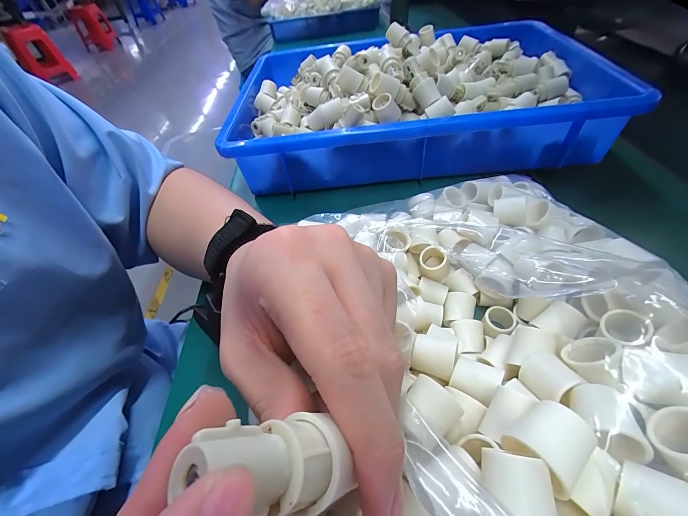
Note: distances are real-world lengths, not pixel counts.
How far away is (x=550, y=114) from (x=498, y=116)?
0.046 m

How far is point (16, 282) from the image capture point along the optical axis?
17.5cm

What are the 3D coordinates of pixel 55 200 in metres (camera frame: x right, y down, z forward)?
(-0.194, -0.039, 0.204)

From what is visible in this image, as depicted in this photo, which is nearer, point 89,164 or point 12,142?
point 12,142

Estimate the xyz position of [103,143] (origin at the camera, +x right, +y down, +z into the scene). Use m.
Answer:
(-0.194, -0.093, 0.244)

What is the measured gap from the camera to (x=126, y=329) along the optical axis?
0.262 meters

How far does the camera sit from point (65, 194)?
0.207 meters

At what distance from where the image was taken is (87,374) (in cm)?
21.7

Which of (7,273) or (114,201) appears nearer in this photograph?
(7,273)

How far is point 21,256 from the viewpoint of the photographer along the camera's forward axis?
7.05 inches

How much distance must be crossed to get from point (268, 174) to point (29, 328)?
0.792 ft

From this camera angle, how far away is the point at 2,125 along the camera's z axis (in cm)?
17.8

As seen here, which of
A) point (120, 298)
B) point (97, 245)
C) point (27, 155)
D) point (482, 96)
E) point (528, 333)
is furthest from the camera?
point (482, 96)

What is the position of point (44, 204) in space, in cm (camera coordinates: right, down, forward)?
(-19.7, -3.5, 20.0)

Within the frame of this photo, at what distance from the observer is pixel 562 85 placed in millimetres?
361

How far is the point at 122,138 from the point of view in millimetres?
254

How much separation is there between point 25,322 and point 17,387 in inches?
1.44

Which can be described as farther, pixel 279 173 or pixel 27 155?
pixel 279 173

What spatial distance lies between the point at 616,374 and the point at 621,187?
0.308 meters

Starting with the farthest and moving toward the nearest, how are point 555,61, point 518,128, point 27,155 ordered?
1. point 555,61
2. point 518,128
3. point 27,155

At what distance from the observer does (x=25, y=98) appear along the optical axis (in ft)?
0.656

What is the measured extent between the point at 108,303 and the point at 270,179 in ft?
0.663

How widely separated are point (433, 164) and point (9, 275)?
1.141 ft
